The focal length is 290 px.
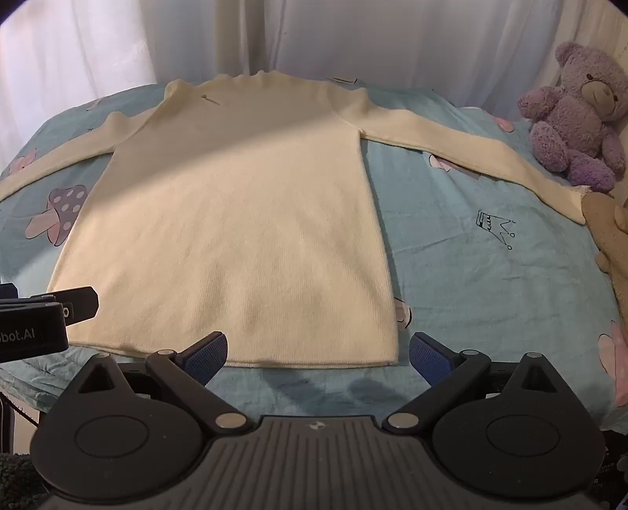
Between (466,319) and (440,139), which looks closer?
(466,319)

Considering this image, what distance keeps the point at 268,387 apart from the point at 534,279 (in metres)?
0.32

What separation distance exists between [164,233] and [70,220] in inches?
7.54

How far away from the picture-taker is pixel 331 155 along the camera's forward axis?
376mm

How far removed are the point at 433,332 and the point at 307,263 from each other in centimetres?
13.8

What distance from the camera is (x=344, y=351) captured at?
235 mm

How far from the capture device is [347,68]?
2.028 feet

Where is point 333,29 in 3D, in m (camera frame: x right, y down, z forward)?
(0.041, -0.561, 0.523)

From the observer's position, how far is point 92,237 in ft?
0.94

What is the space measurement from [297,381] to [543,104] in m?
0.70

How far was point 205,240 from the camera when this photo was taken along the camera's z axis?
0.29 m

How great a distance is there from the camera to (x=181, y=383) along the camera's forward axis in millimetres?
69

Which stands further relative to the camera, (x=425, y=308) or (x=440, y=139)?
(x=440, y=139)

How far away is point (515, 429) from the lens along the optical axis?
45 mm

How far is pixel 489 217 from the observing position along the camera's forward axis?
1.094 ft

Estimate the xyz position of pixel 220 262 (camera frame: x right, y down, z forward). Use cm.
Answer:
(-9.4, -0.4, 27.8)

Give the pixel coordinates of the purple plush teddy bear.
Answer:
(577,114)
